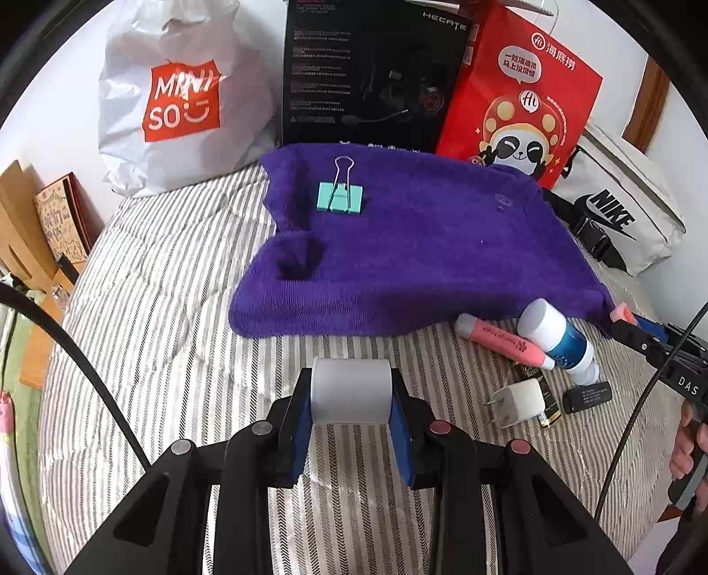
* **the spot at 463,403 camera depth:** 0.17 m
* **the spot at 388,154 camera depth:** 0.28 m
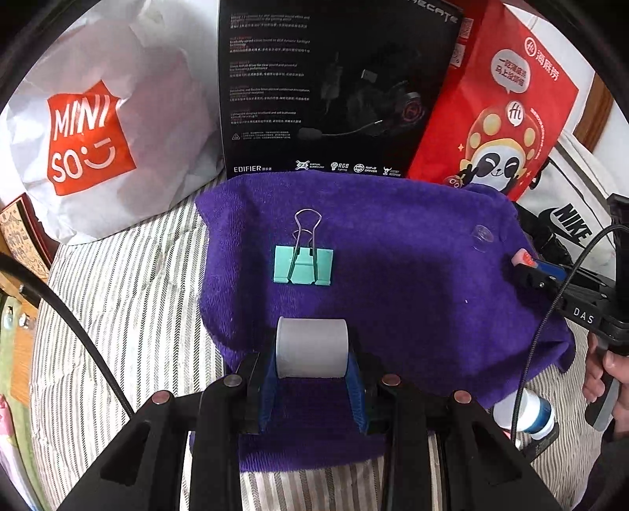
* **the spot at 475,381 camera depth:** 0.15 m
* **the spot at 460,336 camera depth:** 0.17 m
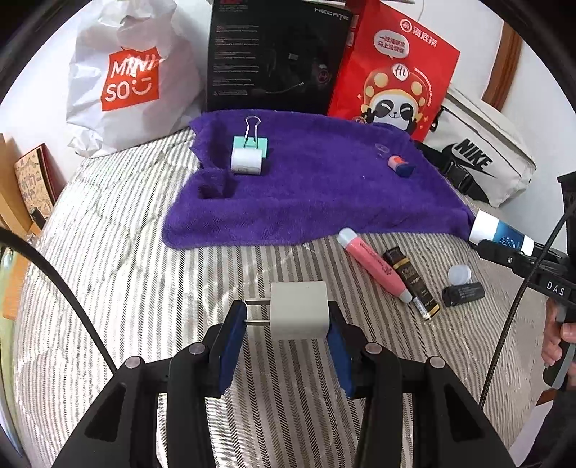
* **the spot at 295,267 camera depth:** 0.18 m
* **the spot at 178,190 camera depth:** 0.21 m
